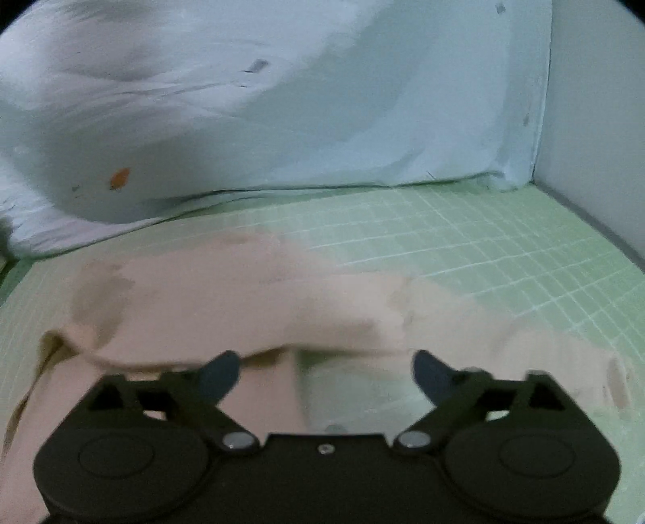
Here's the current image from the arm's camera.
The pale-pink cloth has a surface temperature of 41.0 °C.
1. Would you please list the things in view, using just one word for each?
Gripper, cloth, fabric, surface
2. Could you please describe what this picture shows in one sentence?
A black two-fingered gripper is held over a crumpled pale-pink cloth on a light green surface with a grid of white lines, with a pale bluish-white fabric behind it.
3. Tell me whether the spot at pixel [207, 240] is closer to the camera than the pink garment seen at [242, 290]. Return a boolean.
false
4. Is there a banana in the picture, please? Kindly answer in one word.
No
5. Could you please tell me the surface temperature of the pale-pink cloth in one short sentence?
The pale-pink cloth has a surface temperature of 41.0 °C.
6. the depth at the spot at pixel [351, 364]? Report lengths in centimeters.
The spot at pixel [351, 364] appears at a camera distance of 25.1 cm.
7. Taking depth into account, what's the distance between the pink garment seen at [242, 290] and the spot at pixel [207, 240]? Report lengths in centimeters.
The distance of the pink garment seen at [242, 290] from the spot at pixel [207, 240] is about 14.0 cm.
